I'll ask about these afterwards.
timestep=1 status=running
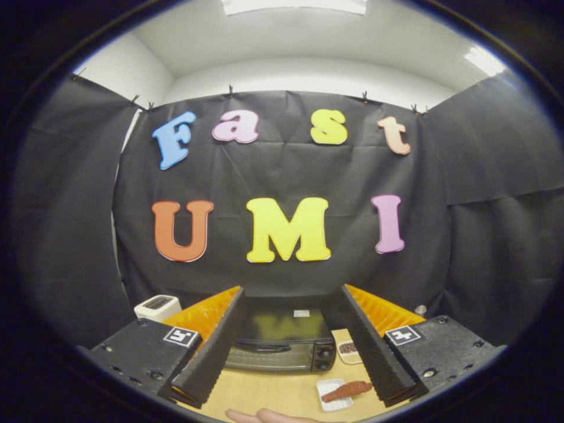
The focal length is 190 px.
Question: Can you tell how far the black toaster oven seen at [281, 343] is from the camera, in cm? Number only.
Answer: 35.3

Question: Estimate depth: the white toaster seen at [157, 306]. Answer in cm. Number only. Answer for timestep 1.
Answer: 51.4

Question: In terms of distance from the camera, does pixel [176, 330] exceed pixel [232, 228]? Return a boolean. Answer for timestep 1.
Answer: False

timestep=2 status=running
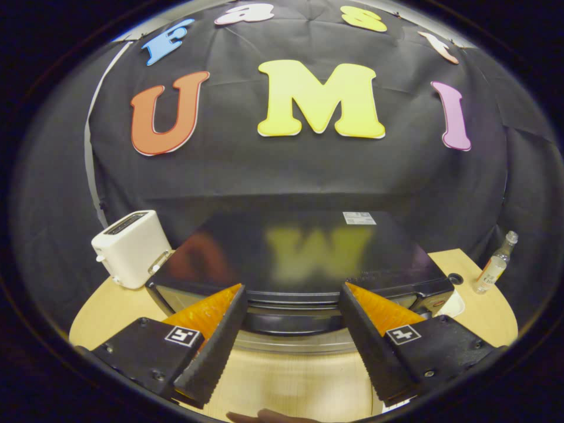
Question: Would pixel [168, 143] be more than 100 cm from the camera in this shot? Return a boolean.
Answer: False

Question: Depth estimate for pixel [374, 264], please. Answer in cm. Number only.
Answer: 17.8

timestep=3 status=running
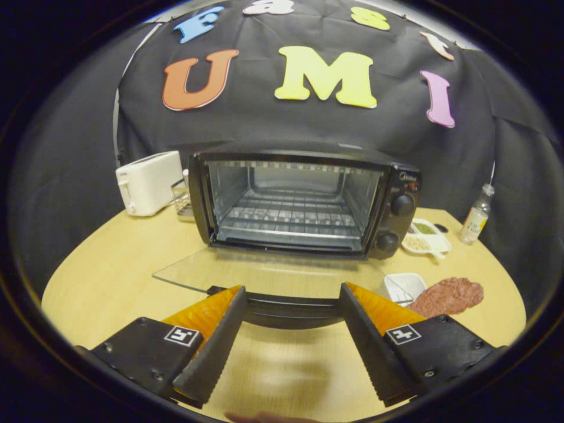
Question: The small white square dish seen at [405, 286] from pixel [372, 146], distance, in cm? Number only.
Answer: 54.2

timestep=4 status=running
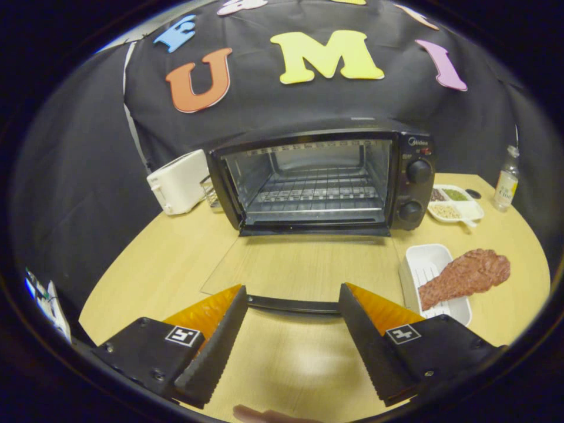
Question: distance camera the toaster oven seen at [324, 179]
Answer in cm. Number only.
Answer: 44.2

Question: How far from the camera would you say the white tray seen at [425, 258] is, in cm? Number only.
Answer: 20.2

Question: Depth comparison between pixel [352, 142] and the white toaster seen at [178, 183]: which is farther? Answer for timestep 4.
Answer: white toaster seen at [178, 183]

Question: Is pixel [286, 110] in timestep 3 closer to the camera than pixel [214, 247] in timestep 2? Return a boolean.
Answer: False

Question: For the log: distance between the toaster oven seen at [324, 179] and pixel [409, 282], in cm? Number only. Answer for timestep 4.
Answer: 33.0

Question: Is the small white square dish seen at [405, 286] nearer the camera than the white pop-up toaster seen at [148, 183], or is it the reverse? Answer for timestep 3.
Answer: small white square dish

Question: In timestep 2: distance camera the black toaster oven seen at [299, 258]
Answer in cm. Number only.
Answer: 20.0

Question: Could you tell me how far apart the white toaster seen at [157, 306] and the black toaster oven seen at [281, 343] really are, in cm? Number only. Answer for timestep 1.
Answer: 51.2

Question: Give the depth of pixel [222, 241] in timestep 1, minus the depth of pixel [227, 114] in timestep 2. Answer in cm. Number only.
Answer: 32.0

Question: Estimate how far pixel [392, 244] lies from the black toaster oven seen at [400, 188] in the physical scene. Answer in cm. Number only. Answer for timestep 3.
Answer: 10.4

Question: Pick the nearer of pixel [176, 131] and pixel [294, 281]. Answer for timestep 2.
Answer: pixel [294, 281]

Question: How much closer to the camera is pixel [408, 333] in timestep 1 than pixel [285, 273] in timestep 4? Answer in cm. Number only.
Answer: 22.7

